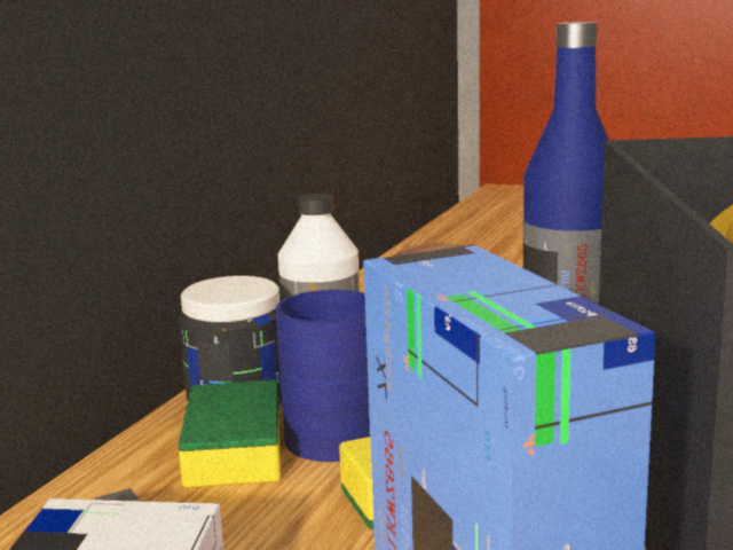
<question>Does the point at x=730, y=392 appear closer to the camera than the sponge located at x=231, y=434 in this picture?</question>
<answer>Yep</answer>
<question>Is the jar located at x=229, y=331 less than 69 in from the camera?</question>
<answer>Yep</answer>
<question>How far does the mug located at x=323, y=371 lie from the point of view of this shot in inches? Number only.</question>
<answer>27.3</answer>
